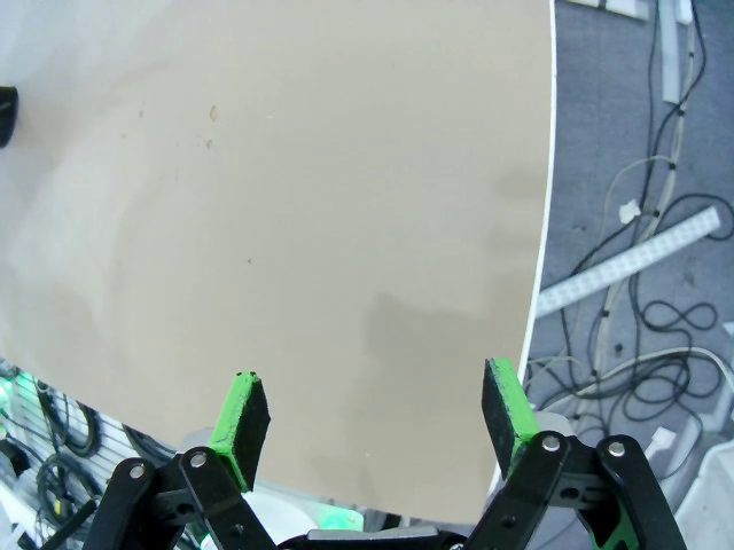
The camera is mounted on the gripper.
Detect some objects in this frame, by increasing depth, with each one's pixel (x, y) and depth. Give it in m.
1. black cable: [147, 447], 0.537 m
2. black cable: [87, 447], 0.584 m
3. black cable: [54, 478], 0.628 m
4. white cable: [718, 362], 0.952 m
5. black cable: [681, 315], 0.975 m

